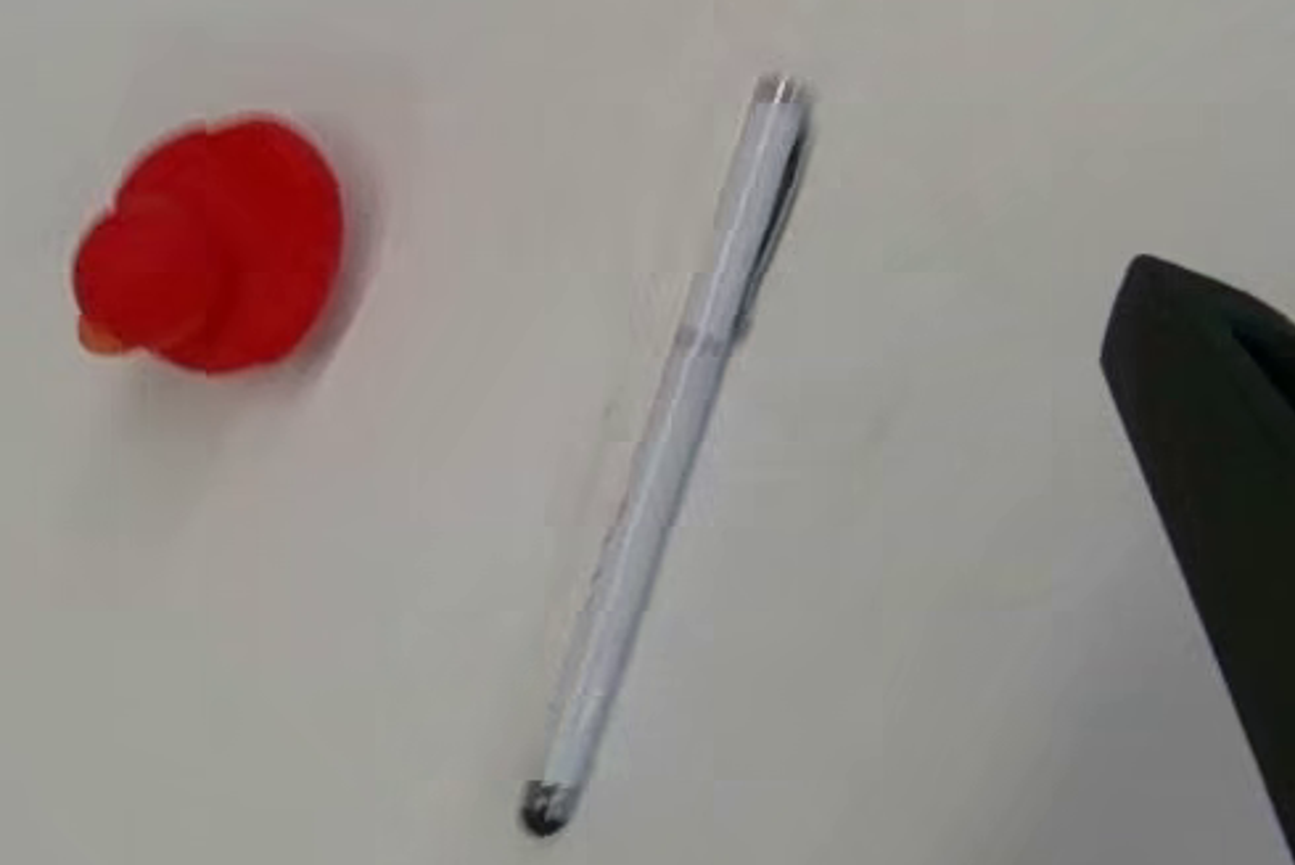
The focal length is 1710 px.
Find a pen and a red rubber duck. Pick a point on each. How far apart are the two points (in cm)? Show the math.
Pen: at (757, 197), depth ≈ 29.6 cm
Red rubber duck: at (204, 268), depth ≈ 30.0 cm
Difference across the image ≈ 9.7 cm
Depth difference = 30.0 − 29.6 = 0.4 cm
Straight-line distance = √(difference across the image² + depth difference²) = √(9.7² + 0.4²) = 9.7 cm
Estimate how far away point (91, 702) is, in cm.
34.5
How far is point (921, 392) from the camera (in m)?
0.290
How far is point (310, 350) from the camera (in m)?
0.329
